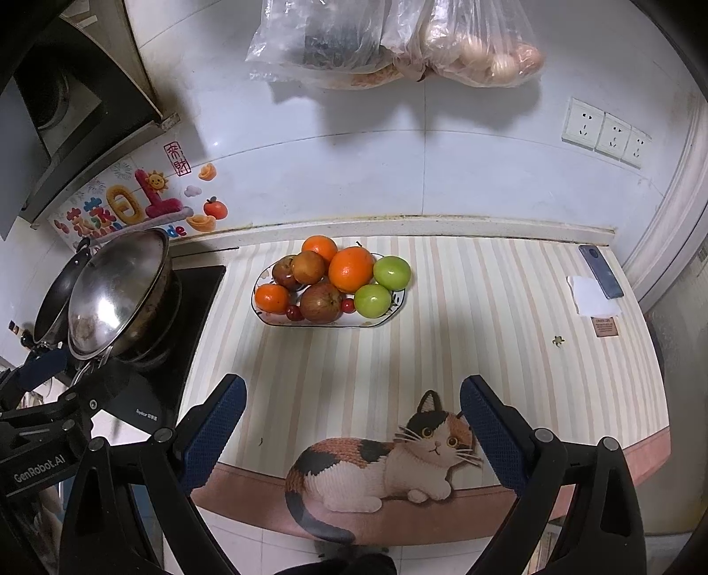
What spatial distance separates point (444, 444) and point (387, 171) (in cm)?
46.1

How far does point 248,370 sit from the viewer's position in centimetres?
43.7

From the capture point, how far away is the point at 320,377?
418 mm

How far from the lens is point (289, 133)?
39.5 cm

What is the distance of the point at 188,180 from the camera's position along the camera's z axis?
468mm

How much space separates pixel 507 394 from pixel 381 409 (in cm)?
20.0

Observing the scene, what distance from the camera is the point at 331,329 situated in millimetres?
463

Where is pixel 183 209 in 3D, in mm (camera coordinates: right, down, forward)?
(-403, -218, 535)

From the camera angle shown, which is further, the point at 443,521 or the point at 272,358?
the point at 272,358

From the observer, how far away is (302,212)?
550mm

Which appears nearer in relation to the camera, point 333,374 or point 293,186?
point 333,374

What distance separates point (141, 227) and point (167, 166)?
25.1 centimetres

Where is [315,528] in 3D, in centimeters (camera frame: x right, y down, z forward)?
(-5.2, 31.9, 28.2)

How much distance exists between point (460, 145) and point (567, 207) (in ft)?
1.009

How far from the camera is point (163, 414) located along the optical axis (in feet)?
1.293

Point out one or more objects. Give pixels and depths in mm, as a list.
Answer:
- plate (266,316): 468 mm

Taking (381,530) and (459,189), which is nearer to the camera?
(381,530)

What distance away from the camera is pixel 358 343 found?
0.443 meters
